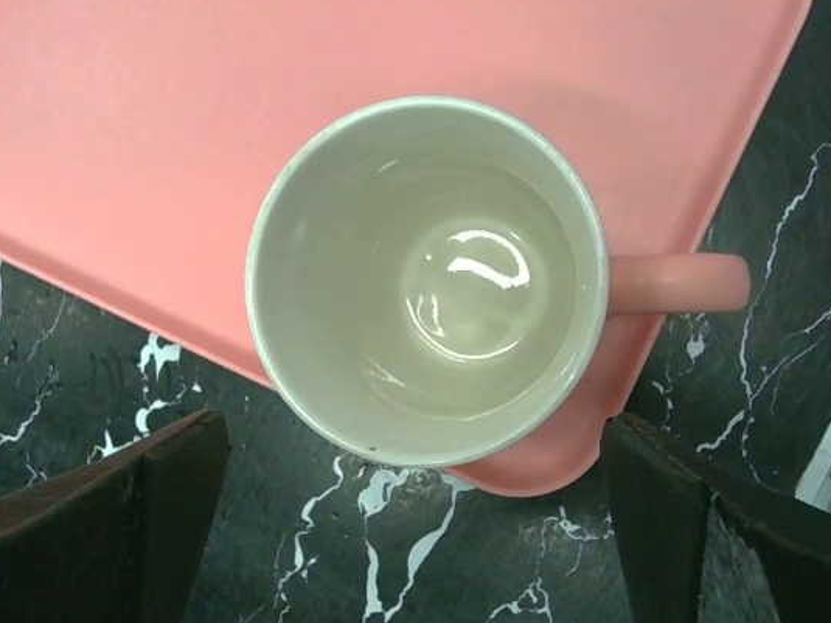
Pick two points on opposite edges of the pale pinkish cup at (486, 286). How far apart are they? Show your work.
Real span ≈ 7.6 cm
Opposite edges: (379, 105), (558, 406)
Apparent span = sqrt((558 - 379)^2 + (406 - 105)^2) = 350 px
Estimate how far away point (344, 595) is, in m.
0.27
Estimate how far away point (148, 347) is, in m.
0.28
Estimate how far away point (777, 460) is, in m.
0.24
